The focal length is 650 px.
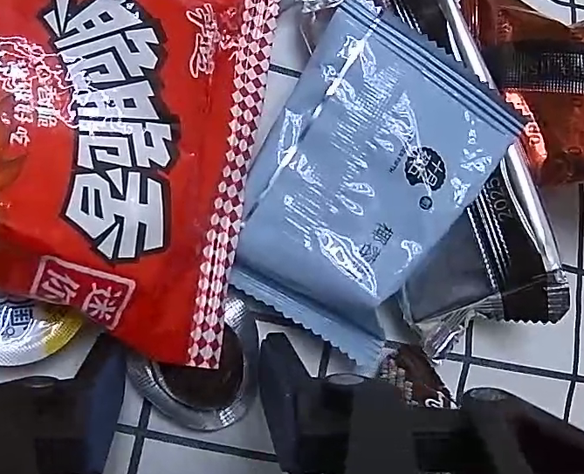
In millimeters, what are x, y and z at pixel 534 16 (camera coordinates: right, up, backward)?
(79, 68, -189)

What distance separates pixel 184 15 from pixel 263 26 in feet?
0.098

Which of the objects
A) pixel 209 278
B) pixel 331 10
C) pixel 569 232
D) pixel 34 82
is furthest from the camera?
pixel 569 232

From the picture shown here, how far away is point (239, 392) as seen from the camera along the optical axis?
16.9 centimetres

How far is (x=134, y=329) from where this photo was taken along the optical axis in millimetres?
144

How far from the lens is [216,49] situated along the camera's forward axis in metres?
0.158

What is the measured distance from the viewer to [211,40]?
15.6 centimetres

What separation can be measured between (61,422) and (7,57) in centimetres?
8.5

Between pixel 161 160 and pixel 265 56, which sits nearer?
pixel 161 160

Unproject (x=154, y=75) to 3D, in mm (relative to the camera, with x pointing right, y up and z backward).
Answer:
(-31, 37, -145)

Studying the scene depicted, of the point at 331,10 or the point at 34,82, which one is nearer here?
the point at 34,82

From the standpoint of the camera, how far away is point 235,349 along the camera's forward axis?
0.558ft

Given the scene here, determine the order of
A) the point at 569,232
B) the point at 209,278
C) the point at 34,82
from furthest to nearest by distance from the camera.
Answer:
the point at 569,232 > the point at 209,278 > the point at 34,82

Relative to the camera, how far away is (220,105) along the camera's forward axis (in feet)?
0.521

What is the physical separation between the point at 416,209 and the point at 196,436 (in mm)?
83

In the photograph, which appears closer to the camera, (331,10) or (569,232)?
(331,10)

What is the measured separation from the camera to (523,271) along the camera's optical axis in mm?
173

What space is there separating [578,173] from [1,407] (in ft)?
0.550

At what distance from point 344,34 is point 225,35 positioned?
0.032 m

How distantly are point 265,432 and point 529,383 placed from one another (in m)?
0.092

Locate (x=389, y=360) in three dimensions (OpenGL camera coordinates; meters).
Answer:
(0.027, -0.034, -0.177)

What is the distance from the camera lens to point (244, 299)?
7.01 inches

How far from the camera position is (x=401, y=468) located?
3.13 inches
